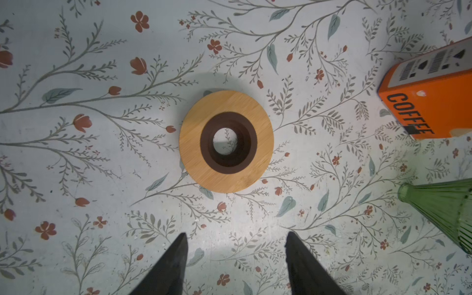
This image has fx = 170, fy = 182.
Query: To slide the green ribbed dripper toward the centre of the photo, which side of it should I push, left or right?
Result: right
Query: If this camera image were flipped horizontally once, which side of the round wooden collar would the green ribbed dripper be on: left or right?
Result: left
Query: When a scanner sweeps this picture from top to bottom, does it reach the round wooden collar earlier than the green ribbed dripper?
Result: yes
